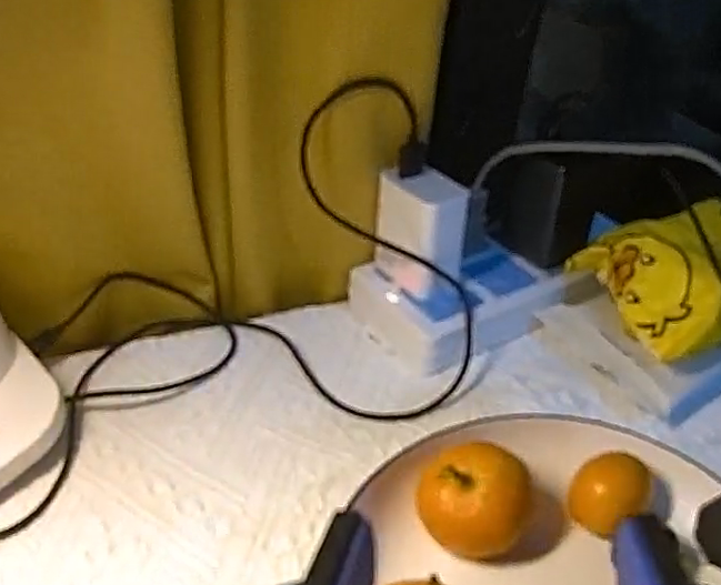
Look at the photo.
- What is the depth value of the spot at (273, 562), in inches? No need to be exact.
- The camera is 10 inches from the spot at (273, 562).
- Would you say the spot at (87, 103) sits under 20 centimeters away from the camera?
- no
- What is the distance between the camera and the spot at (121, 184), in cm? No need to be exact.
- 31 centimeters, roughly.
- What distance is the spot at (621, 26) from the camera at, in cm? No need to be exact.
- Maybe 47 centimeters.
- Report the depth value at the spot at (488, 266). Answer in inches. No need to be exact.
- About 15 inches from the camera.
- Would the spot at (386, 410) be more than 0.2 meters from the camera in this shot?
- yes
